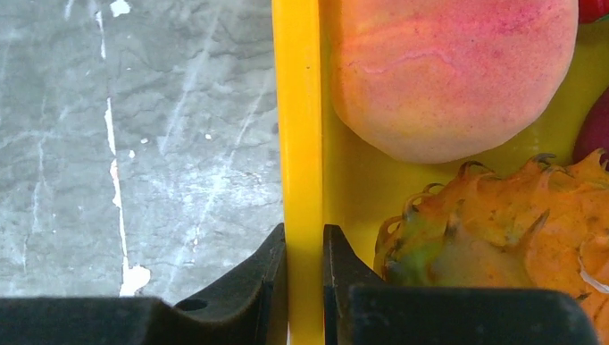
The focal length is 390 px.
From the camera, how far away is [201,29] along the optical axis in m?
0.160

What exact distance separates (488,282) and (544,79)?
0.053m

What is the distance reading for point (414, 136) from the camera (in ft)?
0.342

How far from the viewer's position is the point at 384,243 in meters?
0.124

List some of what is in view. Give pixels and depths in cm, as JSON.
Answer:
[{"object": "round fruit", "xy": [454, 56], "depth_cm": 9.2}]

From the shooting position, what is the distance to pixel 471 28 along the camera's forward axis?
89 mm

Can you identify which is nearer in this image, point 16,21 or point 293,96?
point 293,96

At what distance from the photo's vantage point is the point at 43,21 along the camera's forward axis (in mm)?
163

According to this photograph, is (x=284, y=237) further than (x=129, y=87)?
No

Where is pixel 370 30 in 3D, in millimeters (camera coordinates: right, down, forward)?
(17, -36, 98)

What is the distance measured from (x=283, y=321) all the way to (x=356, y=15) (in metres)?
0.083

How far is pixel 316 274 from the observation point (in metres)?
0.122

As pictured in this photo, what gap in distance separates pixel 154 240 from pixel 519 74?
0.171 m

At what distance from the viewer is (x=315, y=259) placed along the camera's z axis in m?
0.120

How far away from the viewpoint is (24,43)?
166 mm

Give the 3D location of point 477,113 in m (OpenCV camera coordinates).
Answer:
(0.044, -0.015, 0.097)

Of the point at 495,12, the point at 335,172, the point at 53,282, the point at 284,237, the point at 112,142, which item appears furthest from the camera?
the point at 53,282

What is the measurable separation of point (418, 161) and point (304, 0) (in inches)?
2.18
